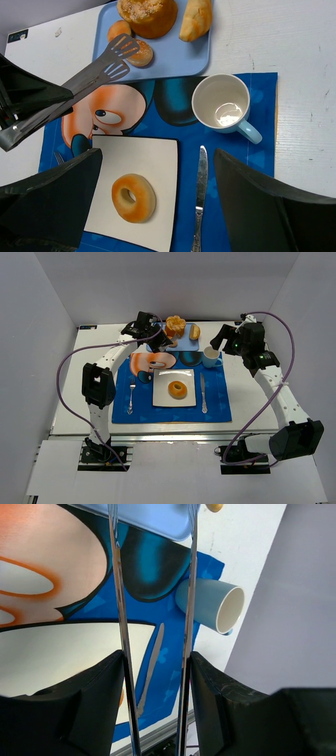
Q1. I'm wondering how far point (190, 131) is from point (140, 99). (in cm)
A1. Roughly 14.0 cm

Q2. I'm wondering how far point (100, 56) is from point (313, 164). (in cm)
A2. Roughly 38.2 cm

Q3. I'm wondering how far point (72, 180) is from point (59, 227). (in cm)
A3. Roughly 2.2 cm

